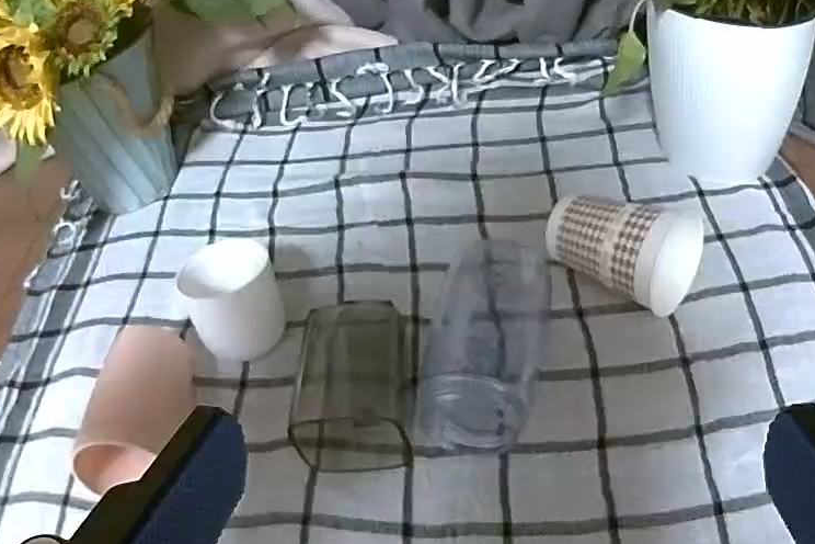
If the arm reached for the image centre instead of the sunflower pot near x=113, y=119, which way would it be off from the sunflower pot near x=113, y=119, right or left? Right
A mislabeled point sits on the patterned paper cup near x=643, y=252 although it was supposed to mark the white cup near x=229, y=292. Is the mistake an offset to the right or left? Right
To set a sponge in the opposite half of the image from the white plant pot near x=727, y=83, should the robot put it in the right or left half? Left
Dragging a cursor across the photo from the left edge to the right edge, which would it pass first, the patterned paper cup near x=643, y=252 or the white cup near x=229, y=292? The white cup
